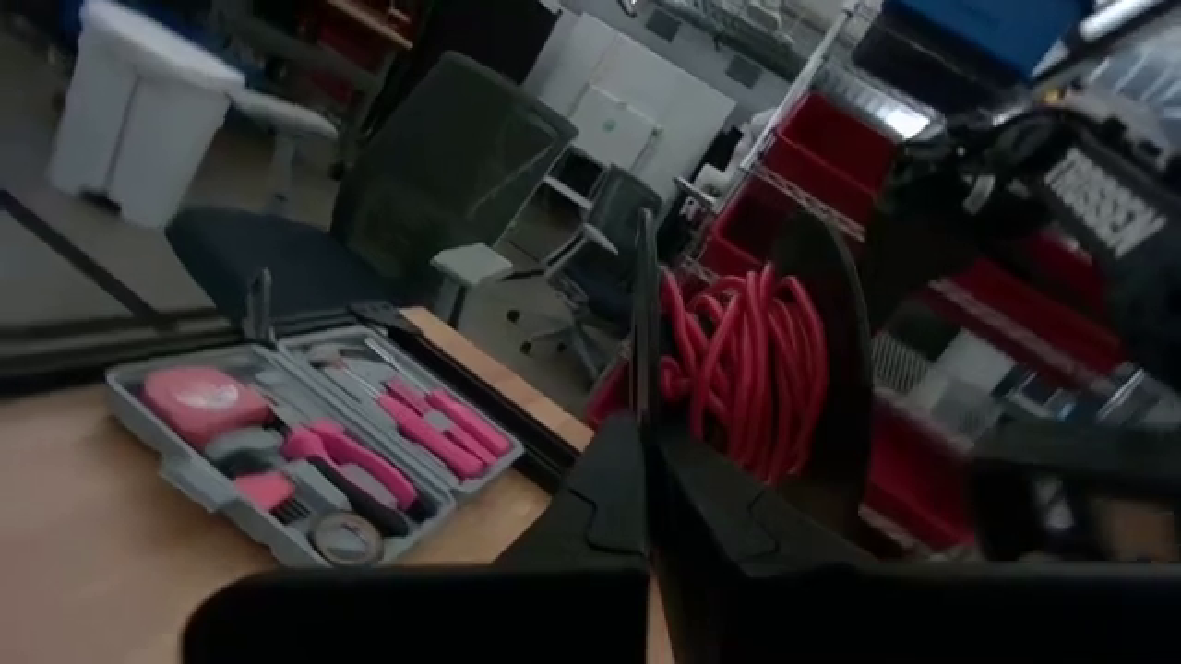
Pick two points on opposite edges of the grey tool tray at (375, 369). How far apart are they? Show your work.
Actual size ≈ 20.5 cm
Edge pixels: (316, 333), (497, 474)
Size in pixels = sqrt((497 - 316)^2 + (474 - 333)^2) = 229 px
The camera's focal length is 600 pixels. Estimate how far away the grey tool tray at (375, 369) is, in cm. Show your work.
Depth = focal length * actual size / size in pixels = 600 * 20.5 / 229 = 53.7 cm
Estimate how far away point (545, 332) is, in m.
3.332
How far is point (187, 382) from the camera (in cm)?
37.8
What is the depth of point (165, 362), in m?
0.387
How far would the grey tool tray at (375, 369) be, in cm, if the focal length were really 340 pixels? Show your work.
Depth = focal length * actual size / size in pixels = 340 * 20.5 / 229 = 30.4 cm
